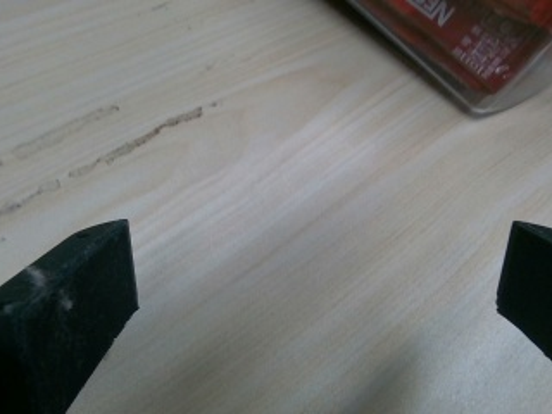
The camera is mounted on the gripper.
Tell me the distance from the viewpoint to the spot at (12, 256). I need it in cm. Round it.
~13cm
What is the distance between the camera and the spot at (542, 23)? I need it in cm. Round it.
~13cm
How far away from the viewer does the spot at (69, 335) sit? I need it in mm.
~64mm
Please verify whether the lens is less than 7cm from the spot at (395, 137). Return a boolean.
false
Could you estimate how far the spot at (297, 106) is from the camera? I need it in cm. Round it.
~17cm
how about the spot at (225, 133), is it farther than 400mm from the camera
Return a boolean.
false
